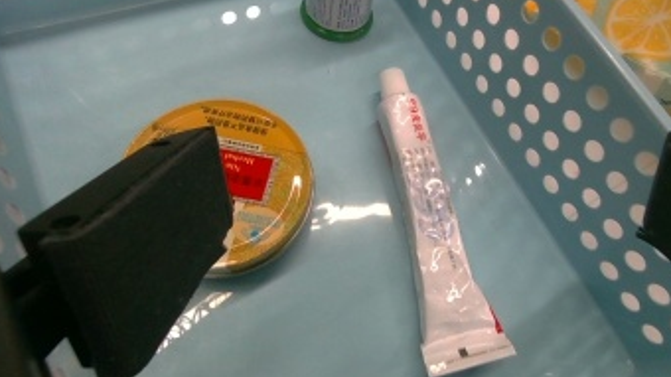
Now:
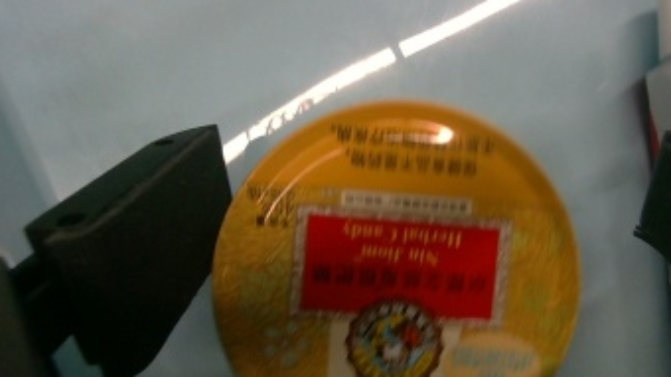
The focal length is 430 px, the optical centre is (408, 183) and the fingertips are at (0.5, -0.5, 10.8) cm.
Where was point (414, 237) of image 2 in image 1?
[230, 157]
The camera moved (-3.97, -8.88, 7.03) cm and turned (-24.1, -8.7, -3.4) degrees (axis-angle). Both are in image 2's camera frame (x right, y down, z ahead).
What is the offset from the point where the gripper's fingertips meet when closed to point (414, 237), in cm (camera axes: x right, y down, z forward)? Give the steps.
Same point in image 1: (230, 157)
Lens distortion: small
With the camera's turn undone = (230, 157) rotated by (24.1, 8.7, 3.4) degrees = (294, -45)
Parallax in y = -45 - 237 = -282 px
Pixels from centre = -45 - 183 = -228 px
Depth = (focal length · move down - pixels from centre · move ahead) / parallax = (430 · (-8.88) - (-228) · 7.03) / (-282) = (-3818.4 - (-1602.84)) / (-282) = -2215.56 / (-282) = 7.9 cm
Right of the camera = (x - centre x) · depth / focal length = (414 - 408) · 7.9 / 430 = 0.1 cm
Down from the camera = (y - centre y) · depth / focal length = (237 - 183) · 7.9 / 430 = 1.0 cm
Offset = (right, down, depth) - fingertips = (0.1, 1.0, 7.9) - (0.5, -0.5, 10.8) = (-0.4, 1.5, -2.9) cm
Between the fingers? maybe
